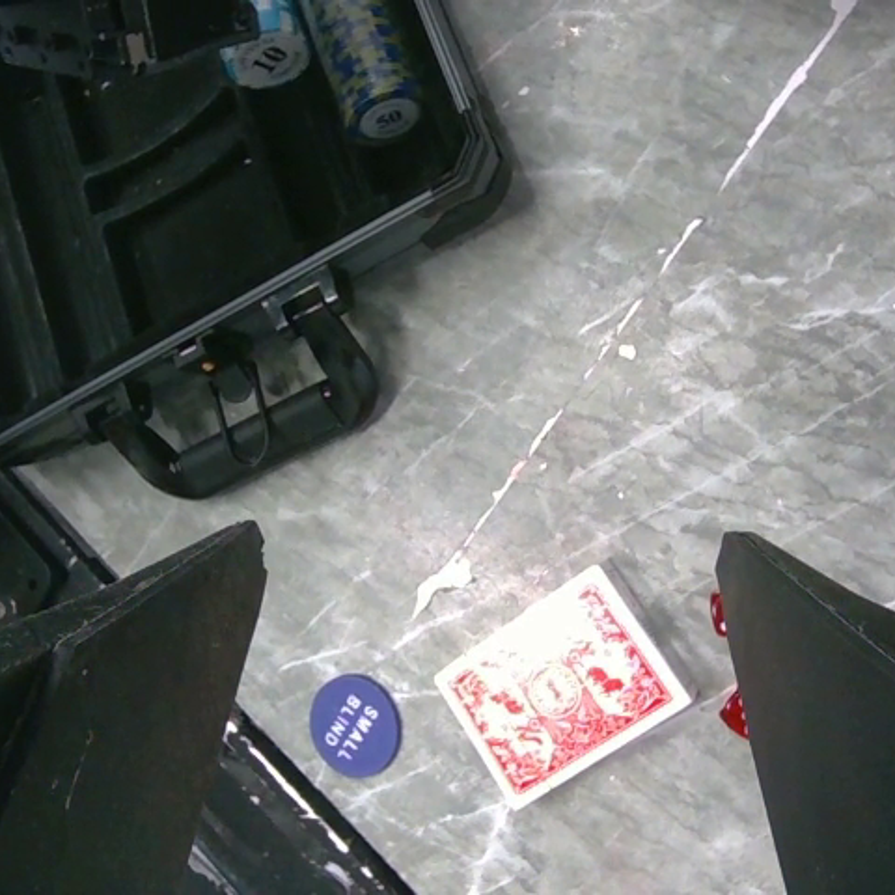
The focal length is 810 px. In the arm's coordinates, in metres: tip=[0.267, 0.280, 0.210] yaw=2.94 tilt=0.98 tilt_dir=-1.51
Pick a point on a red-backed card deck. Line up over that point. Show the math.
Red-backed card deck: pixel (560, 688)
Going straight down, the gripper lands at: (678, 515)
Gap right in the picture ≈ -0.046 m
Gap up in the picture ≈ -0.071 m
Picture right, in the arm's axes = (cos(yaw), sin(yaw)) = (cos(2.94), sin(2.94)) = (-0.980, 0.200)
Picture up, in the arm's axes = (-sin(yaw), cos(yaw)) = (-0.200, -0.980)
Move = gap right · picture right + gap up · picture up = -0.046 · (-0.980, 0.200) + (-0.071) · (-0.200, -0.980) = (0.059, 0.060) m
Goal = tip + move = (0.267, 0.280) + (0.059, 0.060) = (0.326, 0.340) m
Length of the move = √(0.059² + 0.060²) = 0.084 m
Lined up before moving (within 0.02 m)? 0.084 ≥ 0.02, so no
